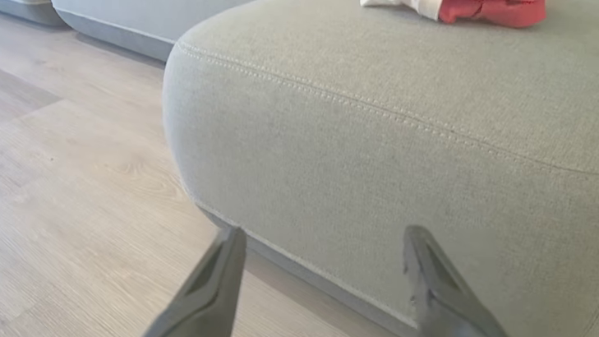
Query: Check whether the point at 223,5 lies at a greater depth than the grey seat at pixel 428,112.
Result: Yes
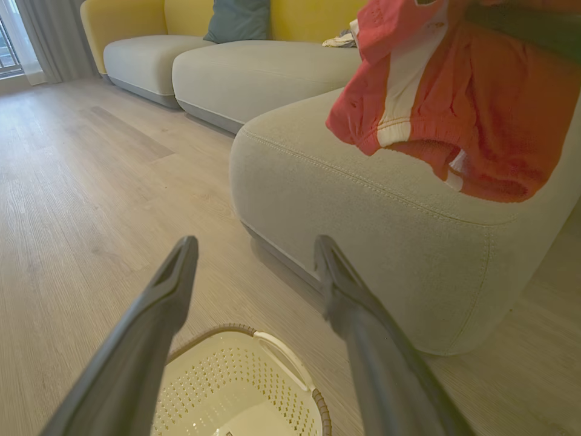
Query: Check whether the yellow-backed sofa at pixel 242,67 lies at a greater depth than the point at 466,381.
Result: Yes
